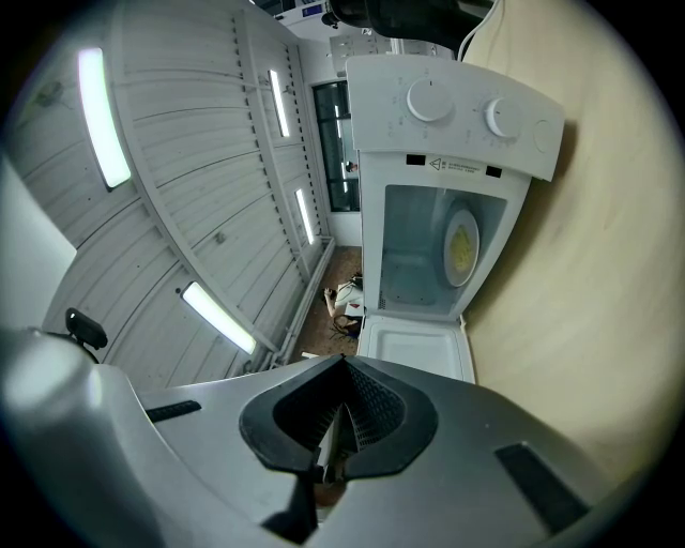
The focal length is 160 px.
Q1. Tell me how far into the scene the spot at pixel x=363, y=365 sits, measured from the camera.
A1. Depth: 3.6 inches.

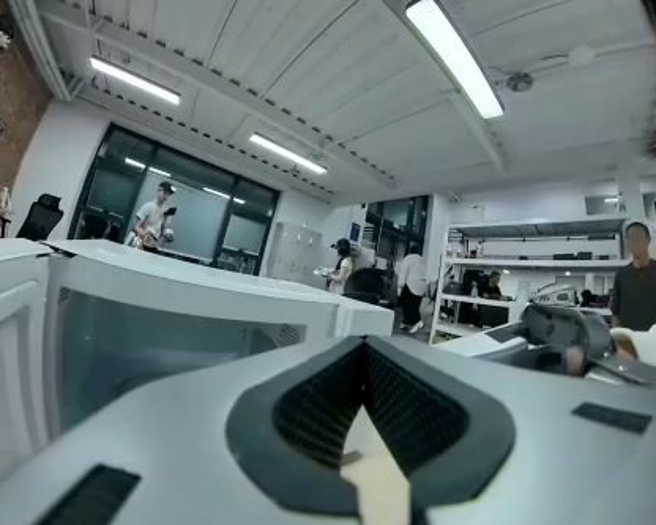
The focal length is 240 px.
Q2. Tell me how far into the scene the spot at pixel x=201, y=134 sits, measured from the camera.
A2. Depth: 121.4 inches.

